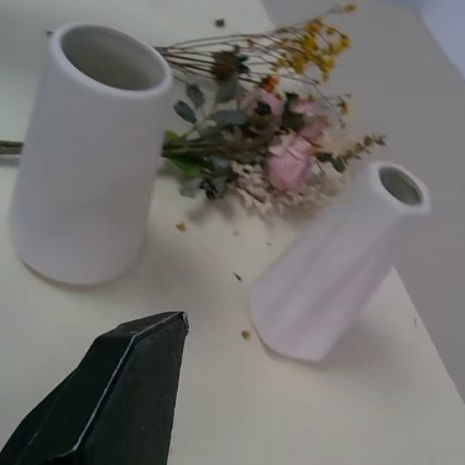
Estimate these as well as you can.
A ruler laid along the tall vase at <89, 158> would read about 14.8 cm.
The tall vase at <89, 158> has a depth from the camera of 23.9 cm.
